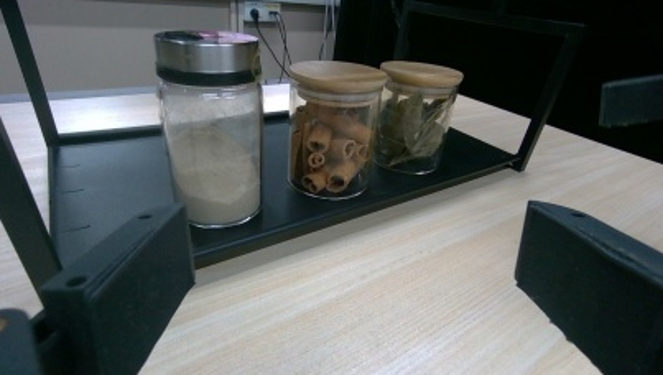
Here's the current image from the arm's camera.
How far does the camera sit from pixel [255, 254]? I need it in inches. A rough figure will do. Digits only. 10
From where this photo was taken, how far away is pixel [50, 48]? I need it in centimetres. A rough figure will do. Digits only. 163
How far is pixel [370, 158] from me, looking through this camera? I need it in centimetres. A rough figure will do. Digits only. 33
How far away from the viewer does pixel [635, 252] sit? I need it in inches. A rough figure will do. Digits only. 3
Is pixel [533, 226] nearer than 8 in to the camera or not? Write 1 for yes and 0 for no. 1
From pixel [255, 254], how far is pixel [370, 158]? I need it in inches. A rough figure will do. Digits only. 5
